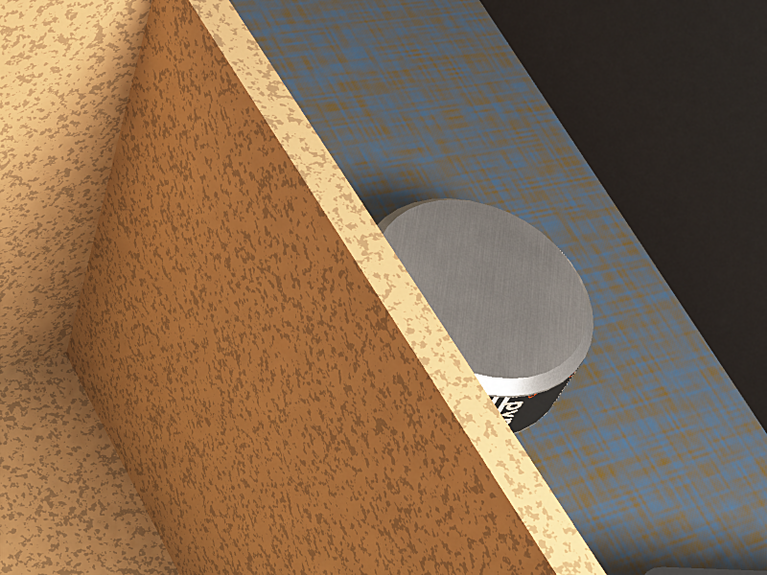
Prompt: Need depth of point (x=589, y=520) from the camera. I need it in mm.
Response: ~520 millimeters

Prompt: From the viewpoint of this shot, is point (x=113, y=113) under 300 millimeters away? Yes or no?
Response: no

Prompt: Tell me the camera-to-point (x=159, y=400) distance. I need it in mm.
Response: ~439 millimeters

